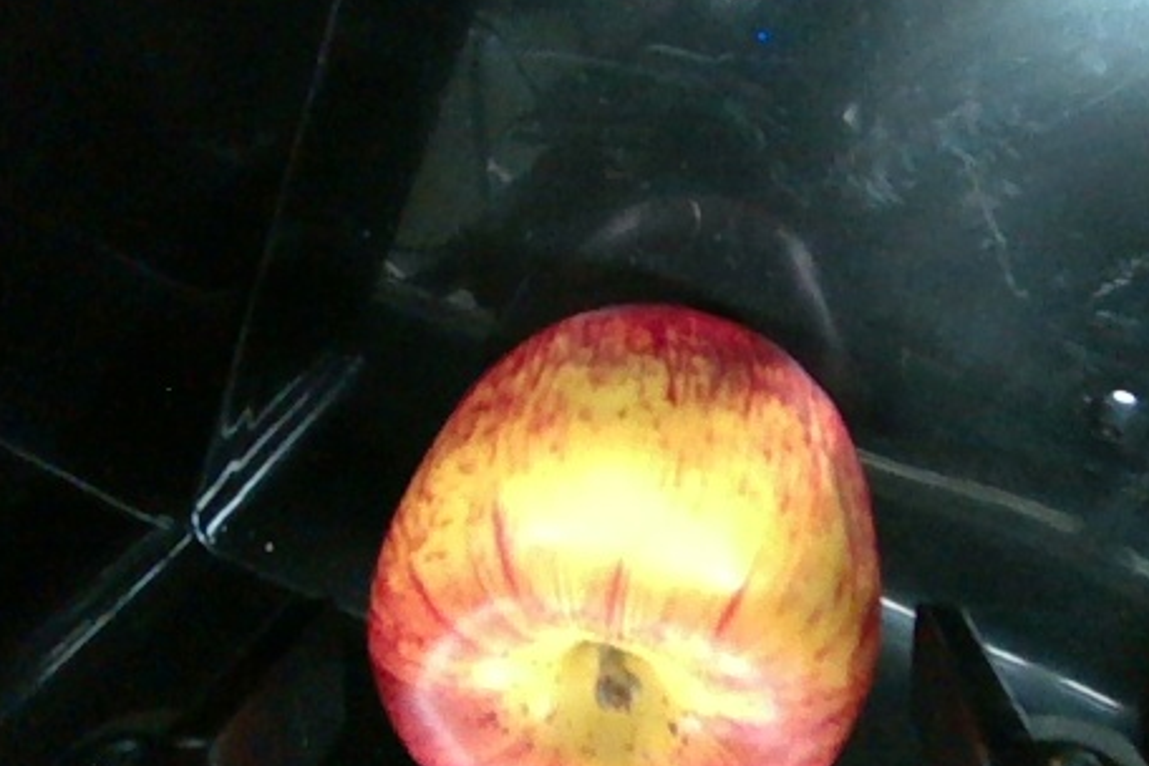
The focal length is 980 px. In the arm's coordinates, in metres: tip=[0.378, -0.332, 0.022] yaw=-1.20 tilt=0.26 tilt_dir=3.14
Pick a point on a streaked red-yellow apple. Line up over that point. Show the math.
Streaked red-yellow apple: at (626, 583)
Spot straight below the gripper: (627, 669)
Gap right in the image ≈ 0.008 m
Gap up in the image ≈ 0.045 m
Image right, in the arm's axes = (cos(yaw), sin(yaw)) = (cos(-1.20), sin(-1.20)) = (0.362, -0.932)
Image up, in the arm's axes = (-sin(yaw), cos(yaw)) = (0.932, 0.362)
Move = gap right * image right + gap up * image up = 0.008 * (0.362, -0.932) + 0.045 * (0.932, 0.362) = (0.045, 0.009) m
Target = tip + move = (0.378, -0.332) + (0.045, 0.009) = (0.423, -0.323) m
Distance to move = sqrt(0.045^2 + 0.009^2) = 0.046 m
Lined up to begin with (within 0.02 m)? 0.046 >= 0.02, so no
